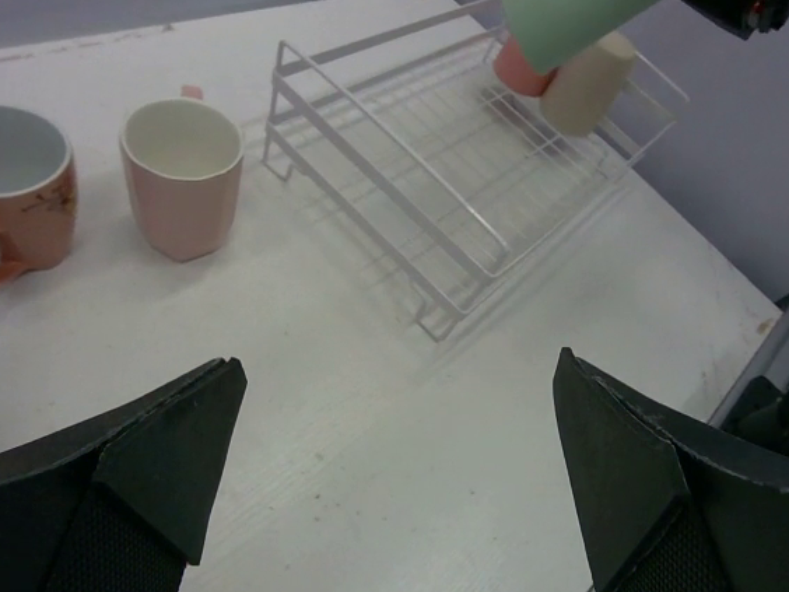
Q1. If the pink mug located at (181, 147) is towed to the right on screen, is it being pulled toward the pink cup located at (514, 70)?
A1. yes

Q2. If you ran np.fliplr on the photo, which side would the pink cup appear on, right or left?
A2. left

Q3. To keep the salmon mug located at (18, 156) in the shot while discarding one half, left or right, which half goes?
A3. right

Q4. Suppose a cable pulls the pink cup and the pink mug located at (181, 147) toward the lens at the same speed. Does the pink mug located at (181, 147) arrive first?
A4. yes

Q5. If every pixel's x is replaced by image width minus x, does the pink mug located at (181, 147) then sit to the left or right of the salmon mug located at (18, 156)?
A5. left

